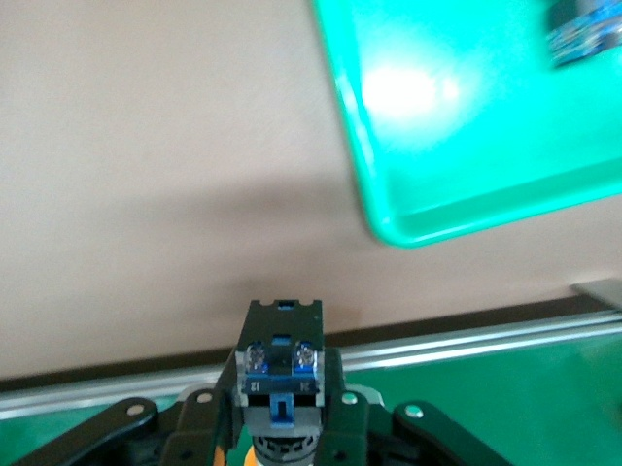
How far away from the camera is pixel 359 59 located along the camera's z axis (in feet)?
0.867

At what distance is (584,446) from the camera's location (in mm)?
254

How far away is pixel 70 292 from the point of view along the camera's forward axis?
0.309 meters

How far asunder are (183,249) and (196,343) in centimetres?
8.3

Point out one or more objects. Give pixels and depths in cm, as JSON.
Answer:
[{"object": "held button", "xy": [280, 379], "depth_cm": 12.1}]

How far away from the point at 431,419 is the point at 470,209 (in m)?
0.204

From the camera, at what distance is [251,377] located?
122 millimetres

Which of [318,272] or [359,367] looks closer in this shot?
[359,367]

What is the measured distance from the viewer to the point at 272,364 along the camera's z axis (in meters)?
0.122

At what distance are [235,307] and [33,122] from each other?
0.207 m

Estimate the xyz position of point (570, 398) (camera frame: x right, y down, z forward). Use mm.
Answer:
(171, 109, 247)

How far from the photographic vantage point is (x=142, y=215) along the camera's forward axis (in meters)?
0.293

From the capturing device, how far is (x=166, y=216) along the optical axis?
29.3 centimetres

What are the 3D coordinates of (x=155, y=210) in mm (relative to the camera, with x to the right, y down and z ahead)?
(-123, -19, 292)

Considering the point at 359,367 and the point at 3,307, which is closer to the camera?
the point at 359,367

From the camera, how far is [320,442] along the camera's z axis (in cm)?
9.1

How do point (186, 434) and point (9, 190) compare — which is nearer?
point (186, 434)

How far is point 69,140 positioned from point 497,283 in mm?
351
